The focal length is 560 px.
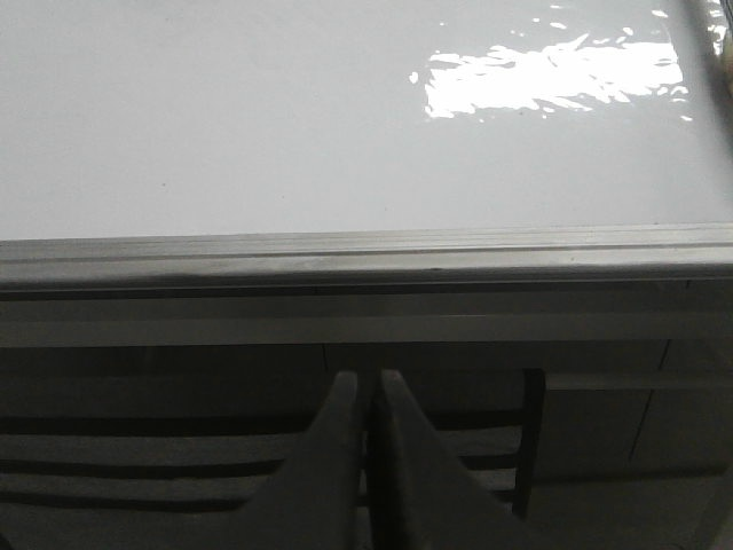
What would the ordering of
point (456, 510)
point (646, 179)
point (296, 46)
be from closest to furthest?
point (456, 510) < point (646, 179) < point (296, 46)

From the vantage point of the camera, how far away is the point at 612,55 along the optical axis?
24.7cm

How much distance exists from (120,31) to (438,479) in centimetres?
26.4

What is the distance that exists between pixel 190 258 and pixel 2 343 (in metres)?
0.110

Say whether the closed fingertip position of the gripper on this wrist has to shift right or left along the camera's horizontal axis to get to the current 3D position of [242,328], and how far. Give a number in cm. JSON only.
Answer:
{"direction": "left", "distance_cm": 5.7}

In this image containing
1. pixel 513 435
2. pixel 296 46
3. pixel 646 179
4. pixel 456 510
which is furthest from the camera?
pixel 513 435

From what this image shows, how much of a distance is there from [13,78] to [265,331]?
16.7cm

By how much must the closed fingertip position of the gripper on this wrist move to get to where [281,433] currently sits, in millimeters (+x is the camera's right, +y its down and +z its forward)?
(-56, 85, 254)

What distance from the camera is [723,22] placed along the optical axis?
0.806ft

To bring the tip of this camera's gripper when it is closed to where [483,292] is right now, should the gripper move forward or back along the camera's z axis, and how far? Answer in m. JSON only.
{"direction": "forward", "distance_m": 0.123}

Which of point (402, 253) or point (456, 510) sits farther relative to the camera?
point (402, 253)

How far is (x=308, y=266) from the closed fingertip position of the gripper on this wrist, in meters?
0.128

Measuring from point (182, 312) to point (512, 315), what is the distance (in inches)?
5.76

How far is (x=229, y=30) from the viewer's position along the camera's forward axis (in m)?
0.262

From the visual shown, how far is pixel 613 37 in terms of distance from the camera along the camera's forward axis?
24.9 centimetres

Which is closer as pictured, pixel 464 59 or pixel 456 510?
pixel 456 510

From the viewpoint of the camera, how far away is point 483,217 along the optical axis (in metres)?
0.241

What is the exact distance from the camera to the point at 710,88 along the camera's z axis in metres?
0.241

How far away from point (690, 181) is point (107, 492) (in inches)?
16.51

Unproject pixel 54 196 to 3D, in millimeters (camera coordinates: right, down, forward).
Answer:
(-140, -25, 255)

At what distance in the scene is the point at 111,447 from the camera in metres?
0.382

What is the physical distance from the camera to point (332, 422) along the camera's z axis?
3.53 inches

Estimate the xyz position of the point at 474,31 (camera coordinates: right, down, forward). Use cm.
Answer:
(4.8, -9.9, 25.4)

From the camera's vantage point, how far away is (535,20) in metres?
0.253

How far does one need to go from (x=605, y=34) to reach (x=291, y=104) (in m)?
0.141

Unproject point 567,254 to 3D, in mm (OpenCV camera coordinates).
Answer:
(82, 1, 232)

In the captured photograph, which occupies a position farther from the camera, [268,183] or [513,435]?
[513,435]
